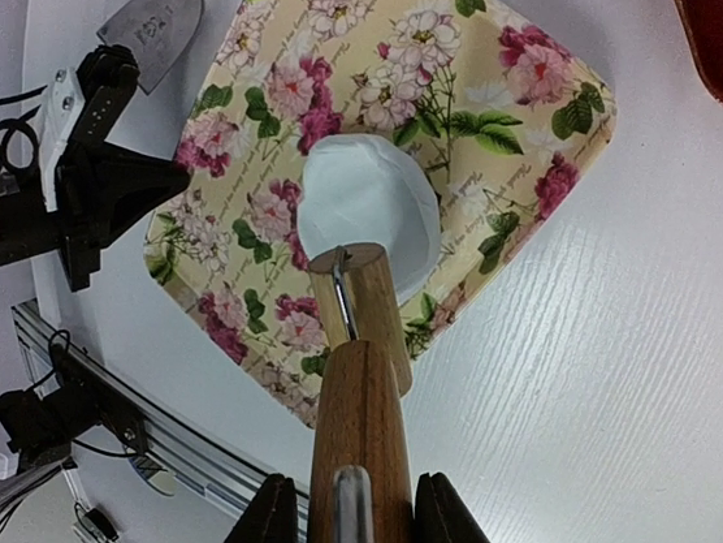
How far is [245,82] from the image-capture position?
268 millimetres

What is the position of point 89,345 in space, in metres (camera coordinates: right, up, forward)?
(-0.338, -0.093, 0.482)

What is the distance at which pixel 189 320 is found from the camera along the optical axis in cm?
37.0

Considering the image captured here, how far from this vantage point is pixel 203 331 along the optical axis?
0.365 metres

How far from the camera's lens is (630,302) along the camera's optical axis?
214 millimetres

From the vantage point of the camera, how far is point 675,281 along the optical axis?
0.199m

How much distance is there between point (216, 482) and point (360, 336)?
370 mm

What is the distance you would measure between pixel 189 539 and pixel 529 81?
65.6 centimetres

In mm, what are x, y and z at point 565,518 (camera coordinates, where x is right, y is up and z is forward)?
(147, -180, 269)

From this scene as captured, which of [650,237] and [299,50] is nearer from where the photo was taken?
[650,237]

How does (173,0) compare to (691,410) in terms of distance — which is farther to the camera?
(173,0)

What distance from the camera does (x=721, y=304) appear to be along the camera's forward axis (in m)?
0.189

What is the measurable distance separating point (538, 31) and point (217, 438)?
0.427m

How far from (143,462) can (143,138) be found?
0.402m

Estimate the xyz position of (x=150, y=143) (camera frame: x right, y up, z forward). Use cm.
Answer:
(-17.3, 10.4, 32.9)

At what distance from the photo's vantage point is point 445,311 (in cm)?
25.0

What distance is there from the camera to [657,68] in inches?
6.77

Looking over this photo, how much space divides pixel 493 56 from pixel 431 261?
0.113 meters

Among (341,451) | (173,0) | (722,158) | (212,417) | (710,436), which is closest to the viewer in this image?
(341,451)

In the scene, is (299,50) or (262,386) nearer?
(299,50)

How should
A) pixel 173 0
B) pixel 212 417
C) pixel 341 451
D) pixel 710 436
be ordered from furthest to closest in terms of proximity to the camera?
1. pixel 212 417
2. pixel 173 0
3. pixel 710 436
4. pixel 341 451

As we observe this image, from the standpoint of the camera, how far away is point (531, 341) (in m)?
0.246

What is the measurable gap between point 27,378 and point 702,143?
0.857m
